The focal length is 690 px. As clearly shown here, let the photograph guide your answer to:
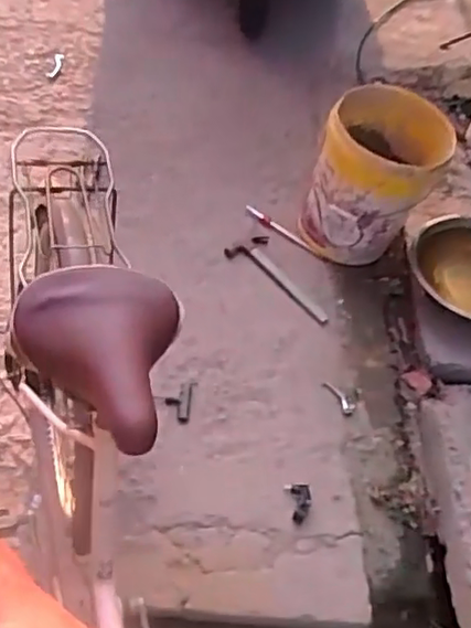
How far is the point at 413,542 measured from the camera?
151.1 cm

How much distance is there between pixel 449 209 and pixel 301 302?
68.0 cm

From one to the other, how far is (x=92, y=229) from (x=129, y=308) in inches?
14.64

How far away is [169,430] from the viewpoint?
157.0cm

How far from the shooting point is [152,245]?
184.5cm

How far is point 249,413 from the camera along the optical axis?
165.8 centimetres

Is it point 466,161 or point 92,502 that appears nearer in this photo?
point 92,502

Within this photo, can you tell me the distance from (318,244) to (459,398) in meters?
0.558

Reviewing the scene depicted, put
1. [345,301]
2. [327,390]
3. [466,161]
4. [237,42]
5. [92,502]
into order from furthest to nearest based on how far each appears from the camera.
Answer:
[237,42]
[466,161]
[345,301]
[327,390]
[92,502]

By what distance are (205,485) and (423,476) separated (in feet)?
1.712

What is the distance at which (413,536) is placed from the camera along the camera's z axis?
1525 mm

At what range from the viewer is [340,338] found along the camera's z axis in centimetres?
181.3

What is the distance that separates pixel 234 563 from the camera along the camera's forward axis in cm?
142.3

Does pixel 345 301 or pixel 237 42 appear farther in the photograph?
pixel 237 42

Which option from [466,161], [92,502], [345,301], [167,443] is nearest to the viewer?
[92,502]

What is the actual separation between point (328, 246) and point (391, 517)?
2.492ft

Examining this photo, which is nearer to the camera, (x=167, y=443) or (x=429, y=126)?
(x=167, y=443)

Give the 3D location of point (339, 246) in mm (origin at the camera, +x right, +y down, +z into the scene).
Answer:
(280, -181, 1930)

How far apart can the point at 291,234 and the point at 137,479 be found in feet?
2.868

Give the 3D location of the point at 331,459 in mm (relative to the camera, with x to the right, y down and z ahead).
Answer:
(221, 341, 1609)

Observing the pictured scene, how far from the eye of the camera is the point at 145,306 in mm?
791

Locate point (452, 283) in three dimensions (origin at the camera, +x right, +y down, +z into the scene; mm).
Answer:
(586, -80, 1936)

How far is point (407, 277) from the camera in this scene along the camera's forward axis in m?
1.986
